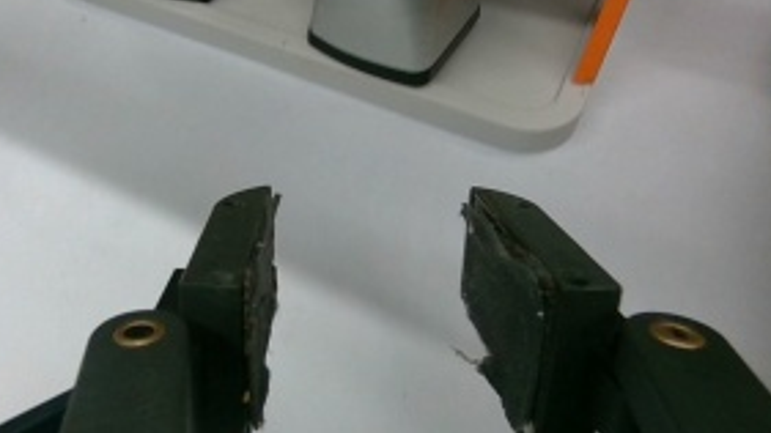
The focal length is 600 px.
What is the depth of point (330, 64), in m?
0.221
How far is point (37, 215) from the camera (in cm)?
20.0
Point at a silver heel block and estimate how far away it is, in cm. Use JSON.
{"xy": [393, 17], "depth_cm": 19.3}
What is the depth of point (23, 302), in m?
0.181
